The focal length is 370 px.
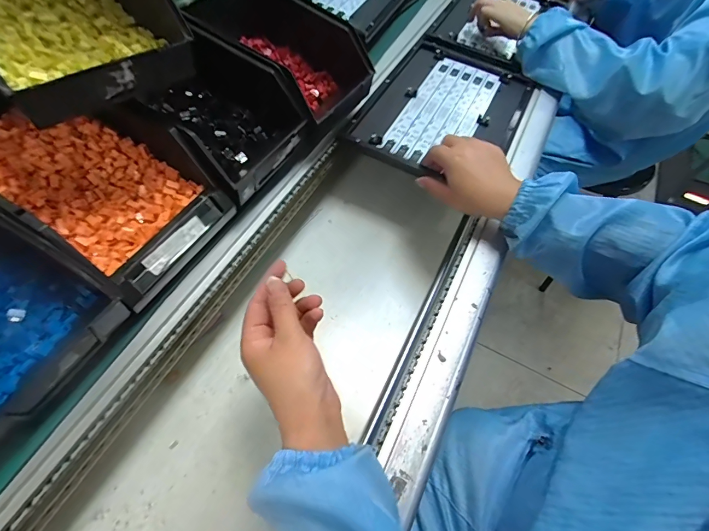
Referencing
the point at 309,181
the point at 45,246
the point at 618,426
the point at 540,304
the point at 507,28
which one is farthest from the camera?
the point at 540,304

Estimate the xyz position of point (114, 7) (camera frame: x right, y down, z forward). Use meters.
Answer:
(-0.248, -0.267, 0.385)

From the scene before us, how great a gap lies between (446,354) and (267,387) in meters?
0.19

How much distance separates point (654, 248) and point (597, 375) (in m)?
0.95

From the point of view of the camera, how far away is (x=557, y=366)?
1.18 meters

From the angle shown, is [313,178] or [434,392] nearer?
[434,392]

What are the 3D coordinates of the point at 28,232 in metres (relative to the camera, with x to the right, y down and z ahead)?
(-0.258, -0.026, 0.295)

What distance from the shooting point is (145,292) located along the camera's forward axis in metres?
0.36

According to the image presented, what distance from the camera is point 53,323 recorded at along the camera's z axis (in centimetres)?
33.5

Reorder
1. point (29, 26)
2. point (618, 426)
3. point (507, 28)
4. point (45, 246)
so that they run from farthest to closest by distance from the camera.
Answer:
1. point (507, 28)
2. point (29, 26)
3. point (45, 246)
4. point (618, 426)

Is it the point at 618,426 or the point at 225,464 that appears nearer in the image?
the point at 618,426

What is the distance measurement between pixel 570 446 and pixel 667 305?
0.488 feet

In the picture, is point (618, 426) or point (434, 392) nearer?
point (618, 426)

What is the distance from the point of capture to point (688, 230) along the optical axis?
0.38 meters

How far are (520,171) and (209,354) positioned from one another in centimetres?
54.1

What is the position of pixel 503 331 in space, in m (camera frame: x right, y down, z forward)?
(0.482, 0.216, 1.210)

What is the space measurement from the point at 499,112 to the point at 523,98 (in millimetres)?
54

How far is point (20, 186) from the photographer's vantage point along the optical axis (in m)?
0.35

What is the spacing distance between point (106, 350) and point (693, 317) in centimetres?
46.2

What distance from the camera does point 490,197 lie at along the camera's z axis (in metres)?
0.44

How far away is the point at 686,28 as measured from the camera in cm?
58.2

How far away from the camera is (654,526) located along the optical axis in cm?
20.9

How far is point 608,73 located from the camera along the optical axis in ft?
1.88
